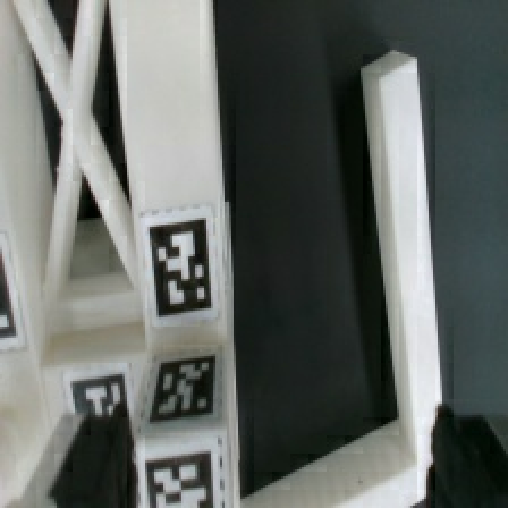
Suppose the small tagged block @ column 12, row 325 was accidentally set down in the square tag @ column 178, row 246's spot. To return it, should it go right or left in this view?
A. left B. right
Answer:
A
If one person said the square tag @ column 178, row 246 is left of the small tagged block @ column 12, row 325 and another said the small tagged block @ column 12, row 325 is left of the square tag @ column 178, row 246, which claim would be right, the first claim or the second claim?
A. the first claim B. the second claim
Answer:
B
